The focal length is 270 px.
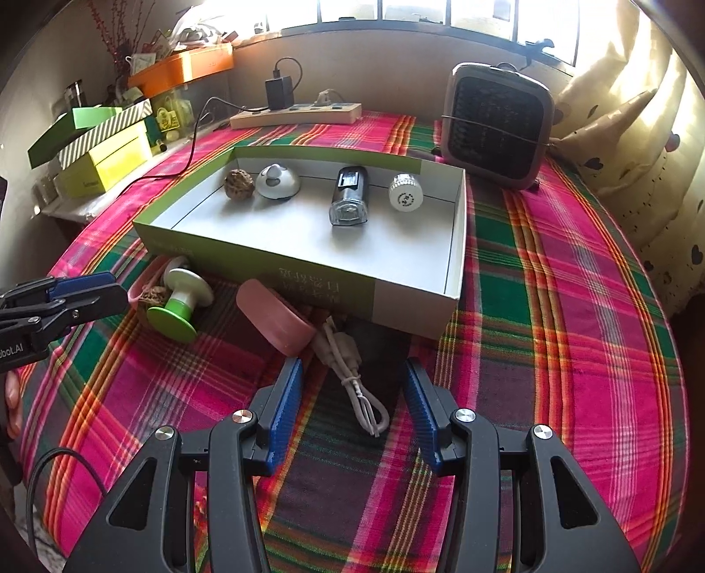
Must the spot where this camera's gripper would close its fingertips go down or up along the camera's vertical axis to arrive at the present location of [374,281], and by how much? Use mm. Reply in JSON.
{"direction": "up", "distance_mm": 43}

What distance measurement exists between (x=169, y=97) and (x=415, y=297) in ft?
2.260

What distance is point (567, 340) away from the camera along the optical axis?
0.133 meters

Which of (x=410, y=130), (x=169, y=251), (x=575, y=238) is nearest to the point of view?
(x=169, y=251)

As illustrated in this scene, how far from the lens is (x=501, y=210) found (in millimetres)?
221

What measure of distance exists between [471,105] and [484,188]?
0.300 feet

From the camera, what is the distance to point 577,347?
0.128 m

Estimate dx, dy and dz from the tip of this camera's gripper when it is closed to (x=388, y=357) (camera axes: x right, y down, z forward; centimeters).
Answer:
(1.8, -0.6, 0.5)

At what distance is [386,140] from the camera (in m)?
0.331

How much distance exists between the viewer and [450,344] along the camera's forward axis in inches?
5.39

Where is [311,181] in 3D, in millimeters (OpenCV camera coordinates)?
(-38, -111, 244)

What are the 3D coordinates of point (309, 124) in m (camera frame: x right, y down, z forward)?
(-0.070, -0.291, 0.391)

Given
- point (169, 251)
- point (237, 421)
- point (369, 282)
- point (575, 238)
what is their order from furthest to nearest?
point (575, 238) → point (169, 251) → point (369, 282) → point (237, 421)

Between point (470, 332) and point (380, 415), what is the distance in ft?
0.226

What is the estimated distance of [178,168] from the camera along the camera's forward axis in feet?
1.043

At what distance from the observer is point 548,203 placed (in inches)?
9.51

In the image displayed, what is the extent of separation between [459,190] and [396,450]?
0.637ft

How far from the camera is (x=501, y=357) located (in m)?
0.130

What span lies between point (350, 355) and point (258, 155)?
237mm

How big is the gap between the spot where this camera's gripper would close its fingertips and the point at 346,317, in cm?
3.2

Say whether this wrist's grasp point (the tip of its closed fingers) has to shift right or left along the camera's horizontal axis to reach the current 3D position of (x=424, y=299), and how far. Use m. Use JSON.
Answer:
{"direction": "right", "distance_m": 0.032}

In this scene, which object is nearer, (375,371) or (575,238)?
(375,371)

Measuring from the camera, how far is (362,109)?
0.494 meters

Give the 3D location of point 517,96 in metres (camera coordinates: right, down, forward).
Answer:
(0.161, -0.192, 0.170)

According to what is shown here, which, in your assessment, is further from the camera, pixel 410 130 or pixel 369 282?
pixel 410 130

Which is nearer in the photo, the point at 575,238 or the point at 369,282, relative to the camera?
the point at 369,282

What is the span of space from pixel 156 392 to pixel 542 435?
17.8cm
